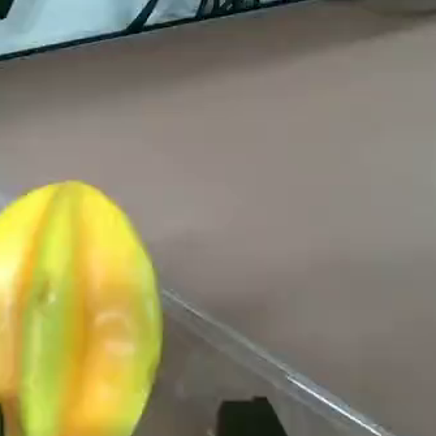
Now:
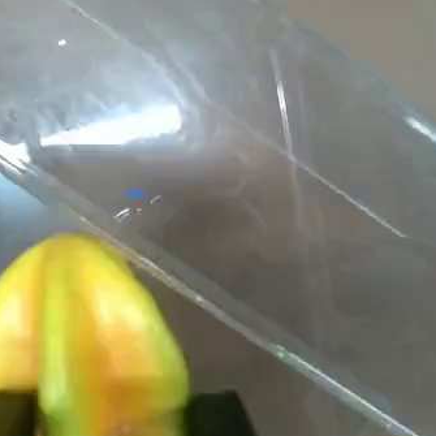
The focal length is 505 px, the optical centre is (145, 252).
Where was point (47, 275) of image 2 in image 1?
out of view
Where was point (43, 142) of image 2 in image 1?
hidden
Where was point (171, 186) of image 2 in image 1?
[180, 407]
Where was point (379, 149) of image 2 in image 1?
[338, 372]
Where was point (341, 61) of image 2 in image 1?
[303, 309]
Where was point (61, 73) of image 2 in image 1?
hidden
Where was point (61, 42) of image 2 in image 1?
hidden
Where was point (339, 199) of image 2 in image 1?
[311, 413]
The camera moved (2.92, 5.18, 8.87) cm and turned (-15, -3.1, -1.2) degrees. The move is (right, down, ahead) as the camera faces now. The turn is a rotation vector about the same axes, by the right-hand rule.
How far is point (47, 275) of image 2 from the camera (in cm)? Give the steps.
Match in image 1: out of view, so can't triangulate
Depth by eye ≈ 14.7 cm
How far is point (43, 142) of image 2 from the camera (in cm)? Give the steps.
Match in image 1: hidden, so can't triangulate
Depth by eye ≈ 28.5 cm
